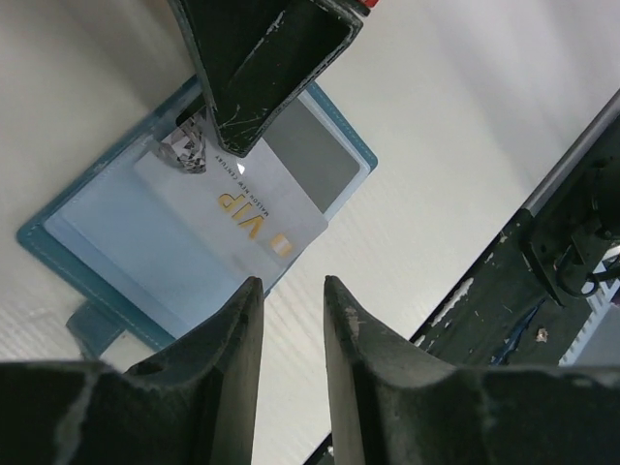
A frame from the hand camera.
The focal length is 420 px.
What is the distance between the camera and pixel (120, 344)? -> 7.4 inches
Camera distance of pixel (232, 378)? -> 2.9 inches
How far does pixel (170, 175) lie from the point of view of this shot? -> 7.5 inches
